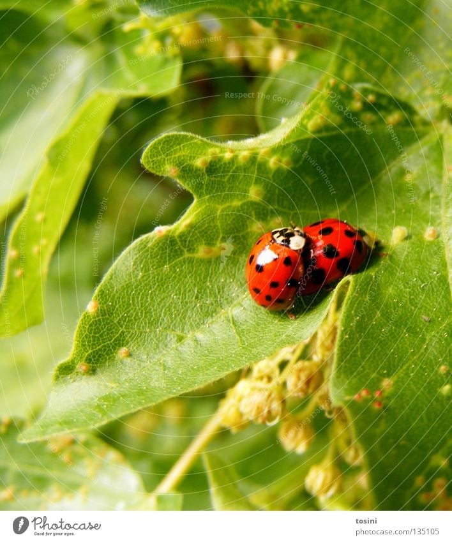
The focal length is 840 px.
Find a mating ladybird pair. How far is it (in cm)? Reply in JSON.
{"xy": [302, 260], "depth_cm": 7.3}
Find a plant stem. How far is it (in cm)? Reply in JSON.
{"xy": [190, 454], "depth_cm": 8.3}
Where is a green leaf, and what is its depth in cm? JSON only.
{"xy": [207, 253], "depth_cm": 7.0}
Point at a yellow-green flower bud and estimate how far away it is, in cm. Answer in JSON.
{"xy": [262, 405], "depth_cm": 7.1}
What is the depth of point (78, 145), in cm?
7.9
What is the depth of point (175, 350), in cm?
6.7
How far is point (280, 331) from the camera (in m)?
0.067
